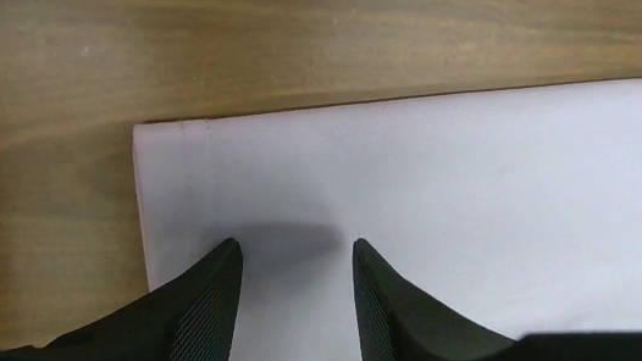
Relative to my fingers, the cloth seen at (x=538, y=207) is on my right.
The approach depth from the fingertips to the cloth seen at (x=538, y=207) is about 39 mm.
